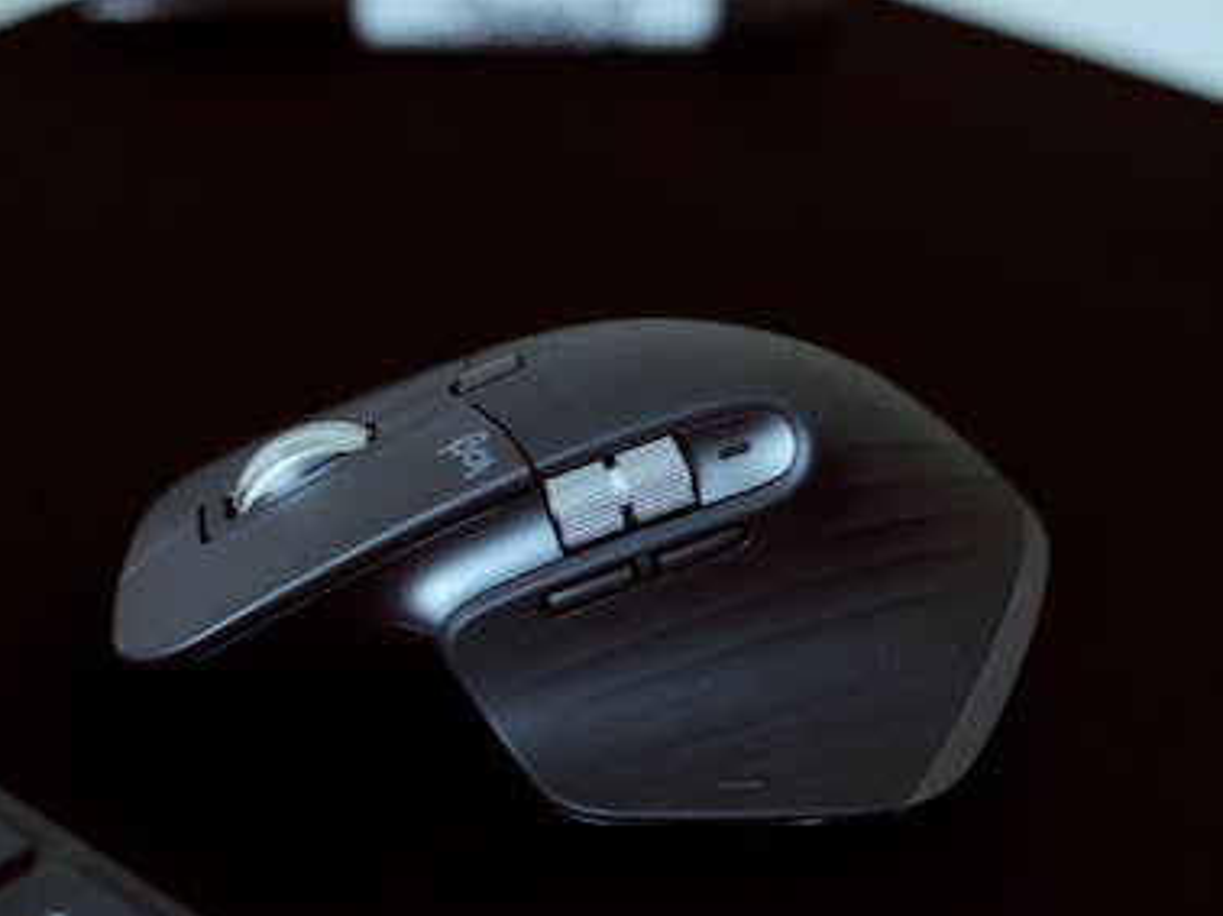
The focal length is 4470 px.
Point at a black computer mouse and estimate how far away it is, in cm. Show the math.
Pixel: (639, 564)
Endpoints: (153, 506), (1033, 616)
Apparent span = √((1033 - 153)² + (616 - 506)²) = 887 px
Real span ≈ 11.6 cm
Distance from the camera = focal length · real span / apparent span = 4470 · 11.6 / 887 = 58.5 cm
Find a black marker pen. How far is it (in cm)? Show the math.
Pixel: (467, 1)
Endpoints: (85, 1), (829, 8)
Apparent span = √((829 - 85)² + (8 - 1)²) = 744 px
Real span ≈ 13.2 cm
Distance from the camera = focal length · real span / apparent span = 4470 · 13.2 / 744 = 79.3 cm
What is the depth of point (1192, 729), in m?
0.611
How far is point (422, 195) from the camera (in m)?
0.743
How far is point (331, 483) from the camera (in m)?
0.592
